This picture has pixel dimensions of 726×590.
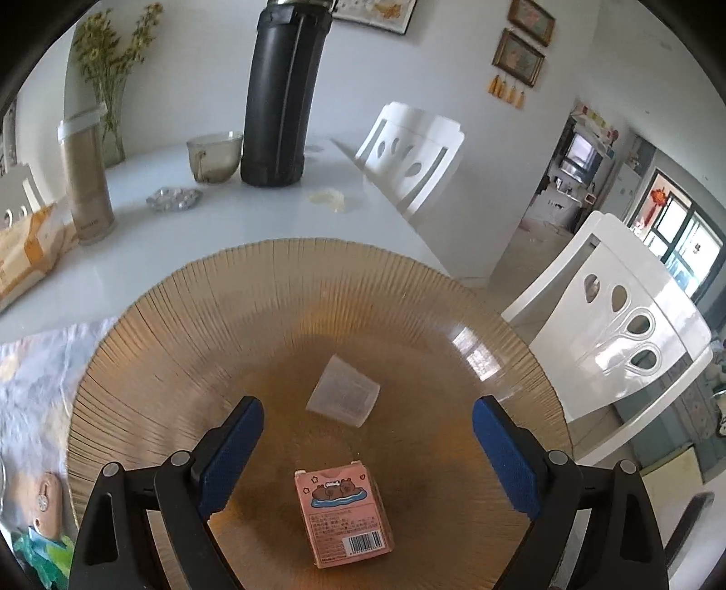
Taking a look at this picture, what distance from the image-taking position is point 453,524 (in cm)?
12.8

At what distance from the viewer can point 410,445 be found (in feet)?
0.560

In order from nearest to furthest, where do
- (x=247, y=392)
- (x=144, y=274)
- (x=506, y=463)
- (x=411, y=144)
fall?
(x=506, y=463)
(x=247, y=392)
(x=144, y=274)
(x=411, y=144)

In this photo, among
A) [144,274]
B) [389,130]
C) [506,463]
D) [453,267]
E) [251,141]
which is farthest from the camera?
[453,267]

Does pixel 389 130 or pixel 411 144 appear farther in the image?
pixel 389 130

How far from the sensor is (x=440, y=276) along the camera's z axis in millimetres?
192

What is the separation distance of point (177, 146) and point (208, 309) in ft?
2.501

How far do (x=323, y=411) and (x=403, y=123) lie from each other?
0.698m

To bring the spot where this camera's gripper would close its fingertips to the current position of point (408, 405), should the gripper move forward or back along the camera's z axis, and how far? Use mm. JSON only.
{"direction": "forward", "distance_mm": 54}

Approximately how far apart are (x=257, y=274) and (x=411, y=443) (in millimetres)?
153

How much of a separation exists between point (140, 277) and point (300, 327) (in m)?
0.206

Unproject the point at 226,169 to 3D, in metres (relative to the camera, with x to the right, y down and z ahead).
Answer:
(-0.237, -0.259, 0.382)

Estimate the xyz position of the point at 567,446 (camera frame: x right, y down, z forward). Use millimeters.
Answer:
(116, 72, 118)

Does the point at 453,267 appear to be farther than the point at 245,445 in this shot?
Yes

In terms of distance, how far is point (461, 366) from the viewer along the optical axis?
18.1 cm

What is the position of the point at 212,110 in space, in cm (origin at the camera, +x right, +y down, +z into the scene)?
(-44.4, -61.3, 54.1)

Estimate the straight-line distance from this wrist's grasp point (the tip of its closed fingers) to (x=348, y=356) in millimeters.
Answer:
65

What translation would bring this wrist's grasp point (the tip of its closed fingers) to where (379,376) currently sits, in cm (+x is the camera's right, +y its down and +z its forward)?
(0.8, 0.1, 5.9)

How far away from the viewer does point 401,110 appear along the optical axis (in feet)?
1.842

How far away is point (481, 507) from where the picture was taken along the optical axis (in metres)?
0.130

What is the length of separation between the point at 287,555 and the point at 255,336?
14.1cm

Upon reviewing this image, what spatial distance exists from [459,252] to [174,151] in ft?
4.471

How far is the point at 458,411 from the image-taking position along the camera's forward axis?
6.86 inches

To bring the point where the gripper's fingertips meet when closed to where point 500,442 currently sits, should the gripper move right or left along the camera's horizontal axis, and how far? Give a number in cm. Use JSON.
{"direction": "right", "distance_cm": 4.5}

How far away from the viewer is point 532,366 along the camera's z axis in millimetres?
156

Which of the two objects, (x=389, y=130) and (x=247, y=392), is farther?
(x=389, y=130)

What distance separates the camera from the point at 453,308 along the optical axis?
7.35 inches
